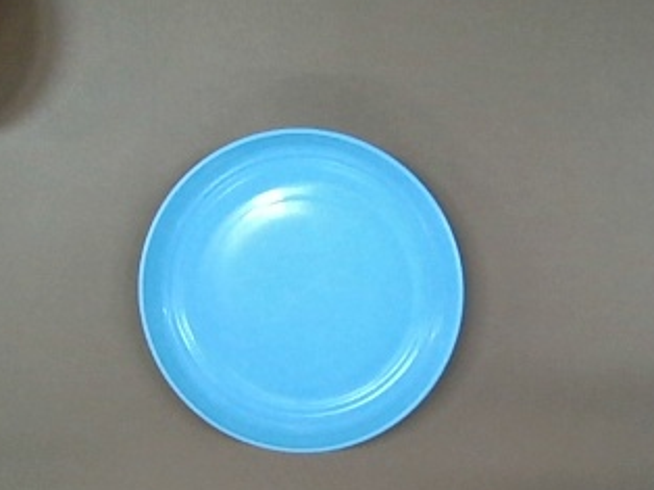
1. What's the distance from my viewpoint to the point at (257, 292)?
51.2 centimeters
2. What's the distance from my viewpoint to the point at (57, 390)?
52.8 centimeters
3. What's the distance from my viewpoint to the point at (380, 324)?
50.6 centimeters
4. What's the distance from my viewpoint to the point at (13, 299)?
52.8 centimeters
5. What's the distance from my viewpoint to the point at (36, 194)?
52.5 centimeters
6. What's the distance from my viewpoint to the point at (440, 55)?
50.7 centimeters
